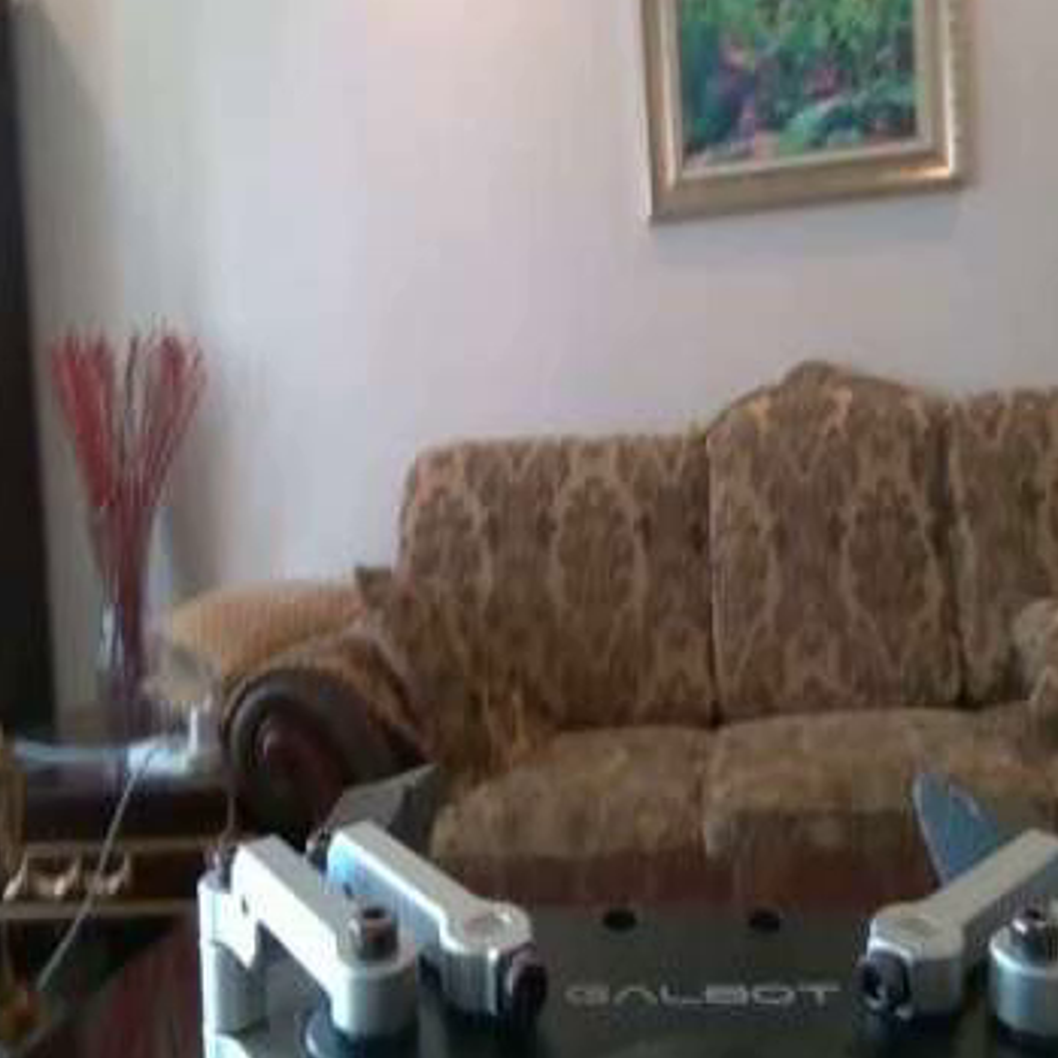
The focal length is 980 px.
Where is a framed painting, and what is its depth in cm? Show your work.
Location: (801, 25)
Opposite edges: (646, 41), (954, 24)
Span in the image = √((954 - 646)² + (41 - 24)²) = 308 px
Real span ≈ 76.7 cm
Distance = focal length · real span / span in the image = 980 · 76.7 / 308 = 244.0 cm
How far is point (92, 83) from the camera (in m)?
2.731
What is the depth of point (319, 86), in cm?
264.7
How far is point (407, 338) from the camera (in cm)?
262.8
